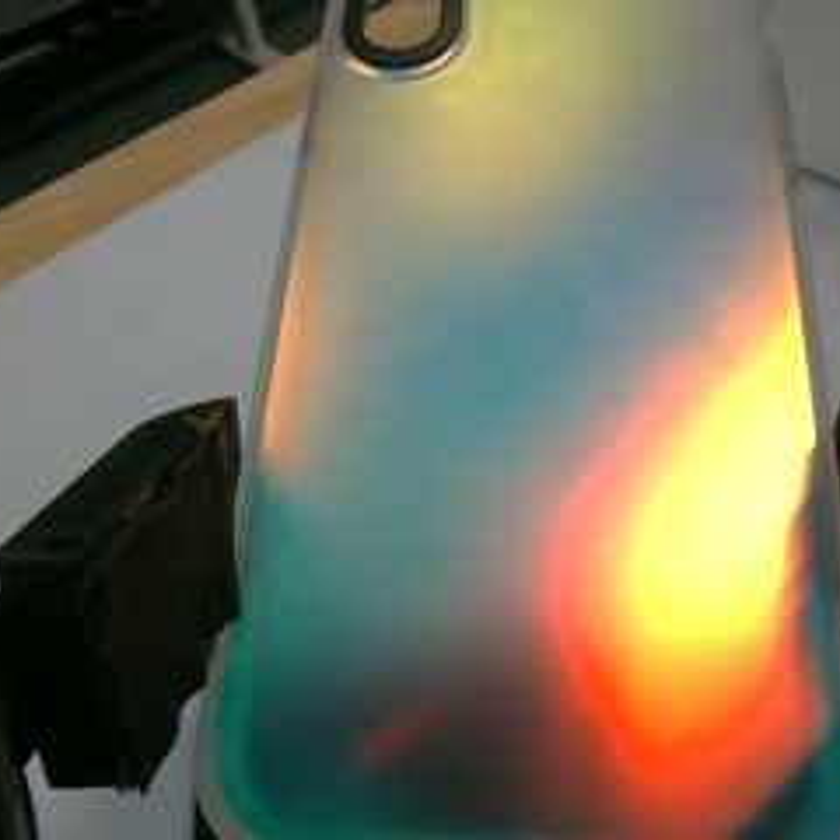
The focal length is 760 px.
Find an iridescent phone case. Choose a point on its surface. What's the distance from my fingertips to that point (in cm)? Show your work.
Where the fingertips would meet: pixel (527, 471), depth ≈ 11.4 cm
Iridescent phone case: pixel (537, 656), depth ≈ 9.1 cm
Forward = object depth - fingertip depth = 9.1 - 11.4 = -2.3 cm
Right of the fingertips ≈ -0.1 cm
Down from the fingertips ≈ 2.1 cm
Total distance = √(forward² + right² + down²) = √((-2.3)² + (-0.1)² + 2.1²) = 3.1 cm
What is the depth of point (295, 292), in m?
0.117
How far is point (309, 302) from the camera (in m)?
0.115
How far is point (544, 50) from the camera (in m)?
0.141
